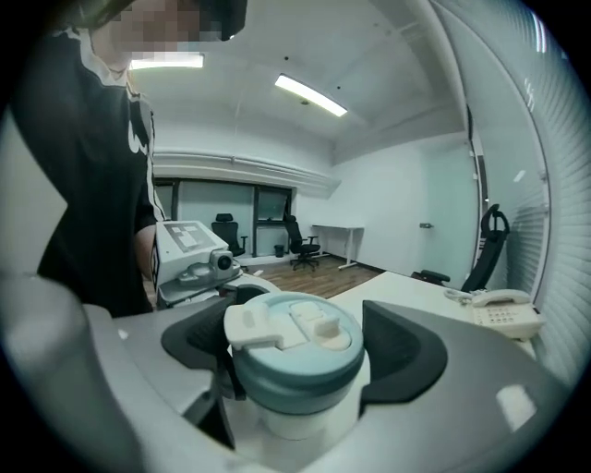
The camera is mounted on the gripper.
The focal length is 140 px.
| deeper of the surface at (230, 168) and the surface at (361, 269) | the surface at (361, 269) |
| deeper of the surface at (295, 262) and the surface at (383, 269) | the surface at (295, 262) |
| the surface at (379, 195) depth from viewpoint | 2.44 m |
| the surface at (186, 197) depth value | 2.31 m |
| est. distance the surface at (379, 195) to the surface at (383, 269) | 1.42 m |
| the surface at (364, 190) range from camera | 2.73 m |
| estimated 3D distance, the surface at (364, 190) to the surface at (186, 197) | 3.67 m |
